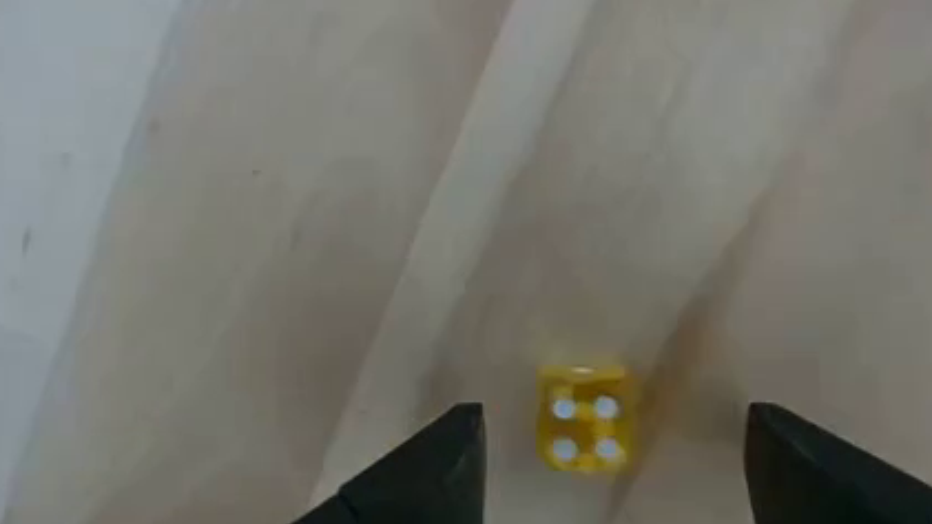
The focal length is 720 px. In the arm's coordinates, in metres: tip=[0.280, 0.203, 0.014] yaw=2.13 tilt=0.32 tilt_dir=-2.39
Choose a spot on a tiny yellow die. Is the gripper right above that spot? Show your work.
Tiny yellow die: pixel (583, 418)
Going straight down, the gripper lands at: (608, 436)
Offset right in the picture ~ -0.003 m
Offset up in the picture ~ 0.002 m
Picture right, in the arm's axes = (cos(yaw), sin(yaw)) = (cos(2.13), sin(2.13)) = (-0.531, 0.848)
Picture up, in the arm's axes = (-sin(yaw), cos(yaw)) = (-0.848, -0.531)
Move = offset right * picture right + offset up * picture up = -0.003 * (-0.531, 0.848) + 0.002 * (-0.848, -0.531) = (0.000, -0.004) m
New position = tip + move = (0.280, 0.203) + (0.000, -0.004) = (0.280, 0.199) m
Length of the move = sqrt(0.000**2 + (-0.004)**2) = 0.004 m
Lined up (within 0.02 m)? 0.004 < 0.02, so yes
